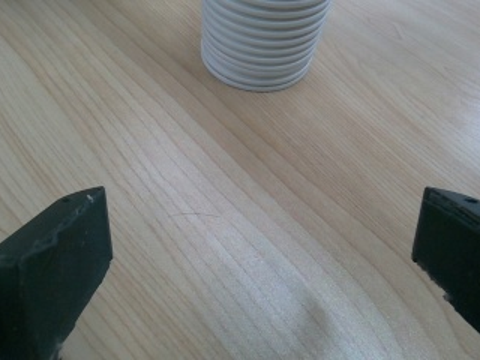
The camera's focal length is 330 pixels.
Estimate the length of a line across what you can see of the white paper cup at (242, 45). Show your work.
Physical size ≈ 6.7 cm
Endpoints: (201, 45), (315, 45)
Apparent size = 315 − 201 = 114 px
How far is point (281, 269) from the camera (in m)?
0.141
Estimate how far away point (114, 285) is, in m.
0.132
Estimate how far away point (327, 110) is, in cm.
19.5
